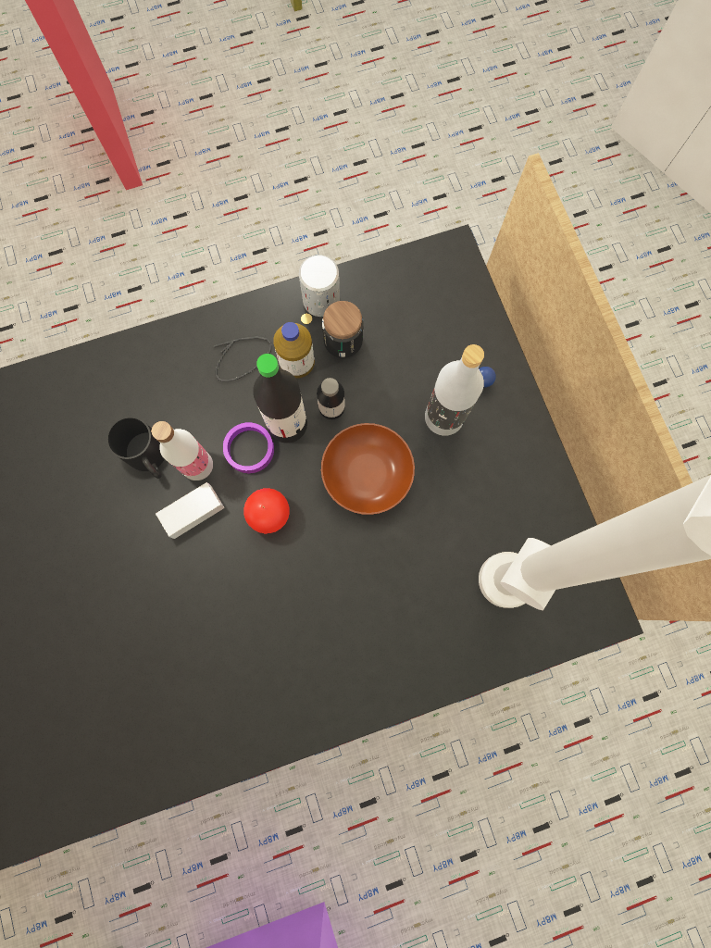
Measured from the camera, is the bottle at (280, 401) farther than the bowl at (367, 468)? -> No
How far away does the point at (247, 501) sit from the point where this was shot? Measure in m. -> 1.12 m
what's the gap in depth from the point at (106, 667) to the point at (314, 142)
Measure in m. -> 1.25 m
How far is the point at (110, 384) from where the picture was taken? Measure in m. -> 1.23 m
